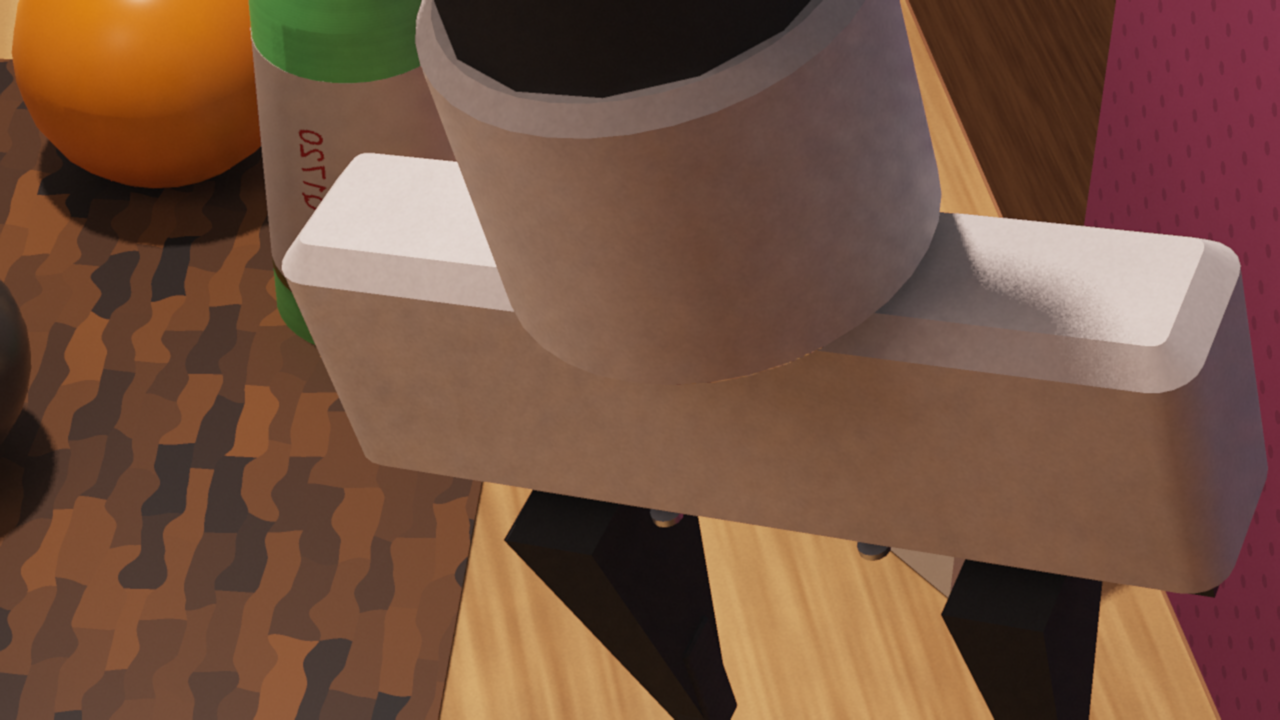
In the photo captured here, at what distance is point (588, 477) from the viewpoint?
426mm

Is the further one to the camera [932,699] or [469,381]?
[932,699]

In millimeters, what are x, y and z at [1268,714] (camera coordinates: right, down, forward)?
(246, 139, 1112)

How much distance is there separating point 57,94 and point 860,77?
482 millimetres

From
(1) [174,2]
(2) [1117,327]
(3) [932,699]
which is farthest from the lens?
(1) [174,2]

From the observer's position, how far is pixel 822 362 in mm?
384

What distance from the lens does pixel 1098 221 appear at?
49.83 inches

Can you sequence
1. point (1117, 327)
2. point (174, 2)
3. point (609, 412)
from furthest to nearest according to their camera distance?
point (174, 2)
point (609, 412)
point (1117, 327)

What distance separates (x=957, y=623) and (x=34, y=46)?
0.461m

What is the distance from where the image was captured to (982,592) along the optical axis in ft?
1.349

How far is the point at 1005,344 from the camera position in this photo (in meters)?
0.371

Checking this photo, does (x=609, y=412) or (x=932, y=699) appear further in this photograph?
(x=932, y=699)

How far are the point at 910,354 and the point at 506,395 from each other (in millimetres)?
70

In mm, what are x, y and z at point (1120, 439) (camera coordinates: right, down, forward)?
(63, 10, 371)

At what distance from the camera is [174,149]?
801 mm

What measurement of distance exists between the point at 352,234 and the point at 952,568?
32.0 cm

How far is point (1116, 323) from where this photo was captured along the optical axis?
1.204 feet

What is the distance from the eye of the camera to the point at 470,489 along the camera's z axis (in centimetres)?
74.1

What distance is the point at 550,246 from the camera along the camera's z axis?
364 mm

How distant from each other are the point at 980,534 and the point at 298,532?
1.175ft

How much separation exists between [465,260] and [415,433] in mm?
39

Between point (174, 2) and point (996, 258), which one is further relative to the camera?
point (174, 2)

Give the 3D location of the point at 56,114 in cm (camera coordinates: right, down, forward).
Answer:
(-16.5, -6.9, 80.1)
